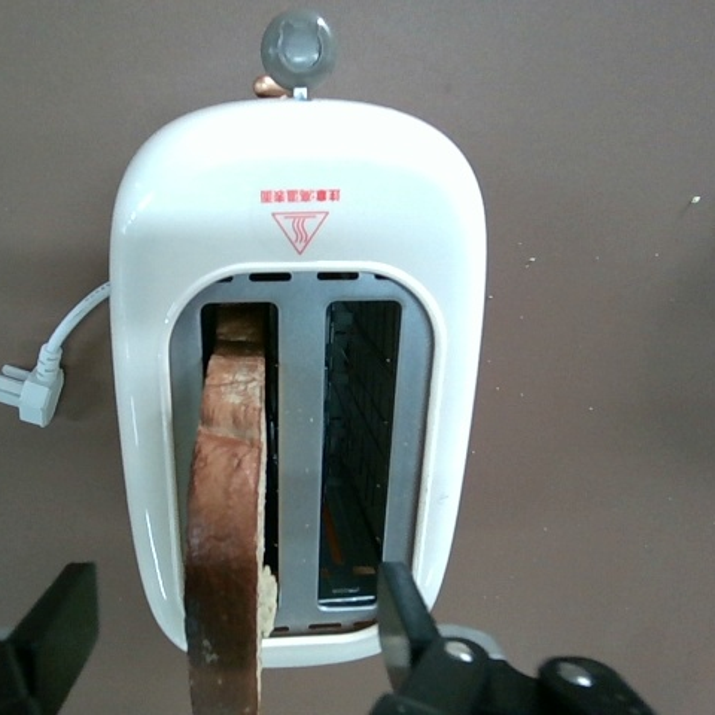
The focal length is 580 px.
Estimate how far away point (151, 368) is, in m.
0.190
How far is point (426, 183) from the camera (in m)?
0.176
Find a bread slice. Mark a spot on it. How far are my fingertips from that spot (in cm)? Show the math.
Where the fingertips would meet: at (238, 582), depth ≈ 16.4 cm
Bread slice: at (228, 581), depth ≈ 14.1 cm
Forward = object depth − fingertip depth = 14.1 − 16.4 = -2.3 cm
Right of the fingertips ≈ -0.1 cm
Down from the fingertips ≈ -0.9 cm
Distance = √(forward² + right² + down²) = √((-2.3)² + (-0.1)² + (-0.9)²) = 2.5 cm
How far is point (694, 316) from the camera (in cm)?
37.5
